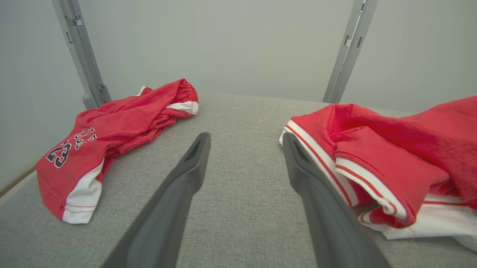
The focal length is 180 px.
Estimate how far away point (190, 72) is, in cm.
72.7
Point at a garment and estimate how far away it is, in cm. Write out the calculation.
Pixel: (114, 127)
Endpoints: (46, 205), (167, 84)
Apparent size = sqrt((167 - 46)^2 + (205 - 84)^2) = 171 px
True size ≈ 23.1 cm
Distance = focal length * true size / apparent size = 180 * 23.1 / 171 = 24.3 cm
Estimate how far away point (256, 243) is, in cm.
17.4
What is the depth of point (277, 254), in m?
0.167
